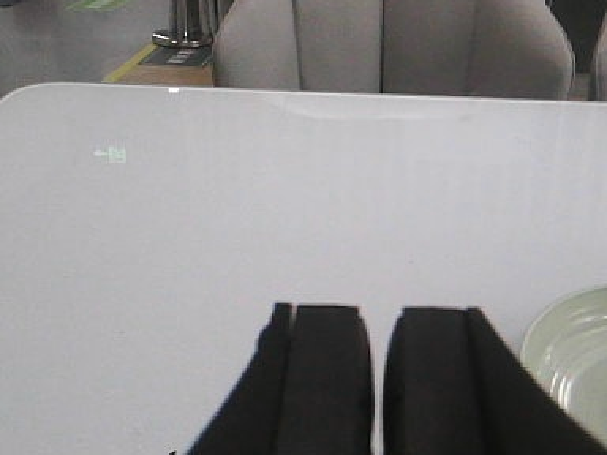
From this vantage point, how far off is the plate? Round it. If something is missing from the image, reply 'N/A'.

16 inches.

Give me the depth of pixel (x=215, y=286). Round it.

20 inches.

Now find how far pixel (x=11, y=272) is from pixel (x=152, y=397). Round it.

7 inches.

